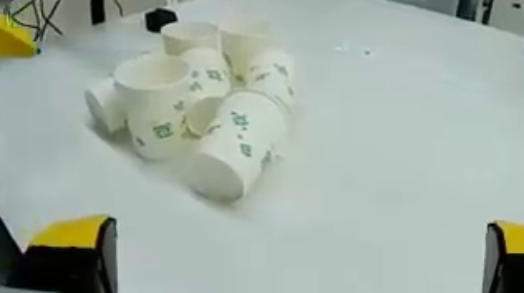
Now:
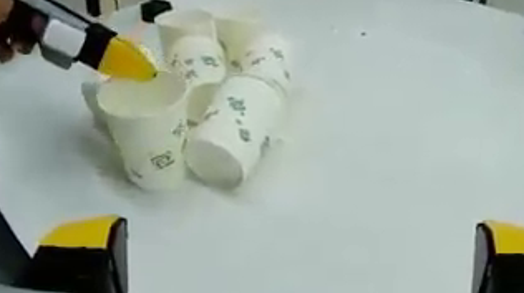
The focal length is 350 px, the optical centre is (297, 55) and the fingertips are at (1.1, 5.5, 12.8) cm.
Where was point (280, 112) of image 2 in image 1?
[283, 128]
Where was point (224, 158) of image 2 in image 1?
[225, 172]
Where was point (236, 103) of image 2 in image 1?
[238, 118]
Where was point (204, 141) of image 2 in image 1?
[206, 155]
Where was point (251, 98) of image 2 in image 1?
[254, 113]
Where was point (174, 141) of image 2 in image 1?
[177, 153]
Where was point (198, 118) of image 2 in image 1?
[201, 131]
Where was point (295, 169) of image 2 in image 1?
[296, 183]
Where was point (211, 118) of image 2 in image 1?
[214, 131]
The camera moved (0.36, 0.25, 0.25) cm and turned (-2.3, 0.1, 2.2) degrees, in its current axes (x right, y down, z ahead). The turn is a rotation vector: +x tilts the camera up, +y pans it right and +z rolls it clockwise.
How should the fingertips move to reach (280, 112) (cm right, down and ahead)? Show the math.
Same point in image 1: (283, 128)
Lens distortion: small
Corrected for the turn = (283, 128) rotated by (2.3, -0.1, -2.2) degrees = (285, 114)
Parallax in x = 285 − 280 = 5 px, too small to triangulate
Depth ≈ 31.8 cm
Right of the camera = (x − centre x) × depth ÷ focal length = (280 − 297) × 31.8 ÷ 350 = -1.5 cm
Down from the camera = (y − centre y) × depth ÷ focal length = (112 − 55) × 31.8 ÷ 350 = 5.2 cm
From the fingertips = (right, down, depth) − fingertips = (-1.5, 5.2, 31.8) − (1.1, 5.5, 12.8) = (-2.6, -0.3, 19.0) cm
Between the fingers? no
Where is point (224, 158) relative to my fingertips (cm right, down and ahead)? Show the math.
Same point in image 1: (225, 172)
Lens distortion: small
Corrected for the turn = (225, 172) rotated by (2.3, -0.1, -2.2) degrees = (229, 159)
Parallax in x = 229 − 224 = 5 px, too small to triangulate
Depth ≈ 25.3 cm
Right of the camera ≈ -5.5 cm
Down from the camera ≈ 7.7 cm
From the fingertips = (right, down, depth) − fingertips = (-5.5, 7.7, 25.3) − (1.1, 5.5, 12.8) = (-6.6, 2.2, 12.5) cm
Between the fingers? no
